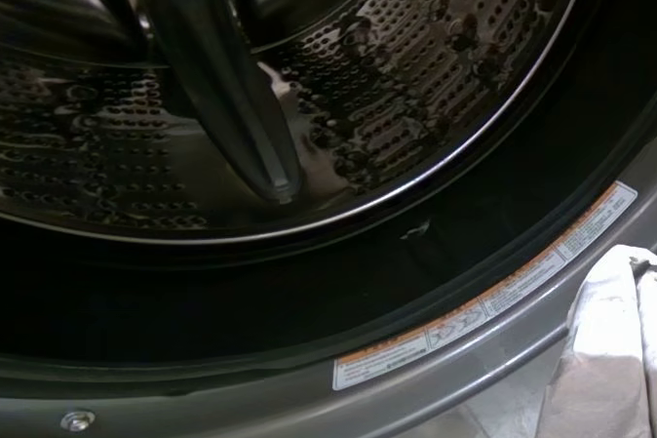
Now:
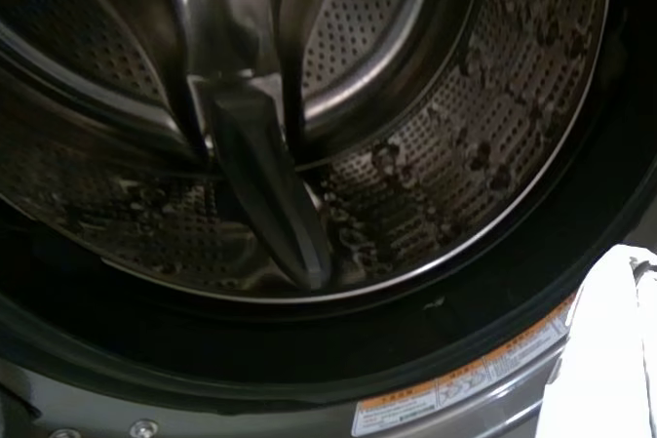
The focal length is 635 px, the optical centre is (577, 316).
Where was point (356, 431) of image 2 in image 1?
[337, 385]
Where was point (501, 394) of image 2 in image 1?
[500, 331]
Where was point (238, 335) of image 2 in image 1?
[182, 291]
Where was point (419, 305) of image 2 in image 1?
[400, 235]
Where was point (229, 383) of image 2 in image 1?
[173, 359]
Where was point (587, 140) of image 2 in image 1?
[594, 21]
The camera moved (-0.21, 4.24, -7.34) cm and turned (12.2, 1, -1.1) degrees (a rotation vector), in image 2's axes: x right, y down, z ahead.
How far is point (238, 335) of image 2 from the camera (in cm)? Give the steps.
Same point in image 1: (182, 291)
Lens distortion: small
Corrected for the turn = (182, 291) rotated by (-12.2, -1, 1.1) degrees = (160, 420)
Disparity in y = 420 - 335 = 85 px
Pixels from centre = 420 - 316 = 104 px
Depth = (focal length * move down - pixels from centre * move ahead) / disparity = (635 * 4.24 - 104 * (-7.34)) / 85 = (2692.4 - (-763.36)) / 85 = 3455.76 / 85 = 40.7 cm
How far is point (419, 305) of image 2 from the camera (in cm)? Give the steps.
Same point in image 1: (400, 235)
Lens distortion: small
Corrected for the turn = (400, 235) rotated by (-12.2, -1, 1.1) degrees = (389, 367)
Disparity in y = 367 - 305 = 62 px
Pixels from centre = 367 - 316 = 51 px
Depth = (focal length * move down - pixels from centre * move ahead) / disparity = (635 * 4.24 - 51 * (-7.34)) / 62 = (2692.4 - (-374.34)) / 62 = 3066.74 / 62 = 49.5 cm
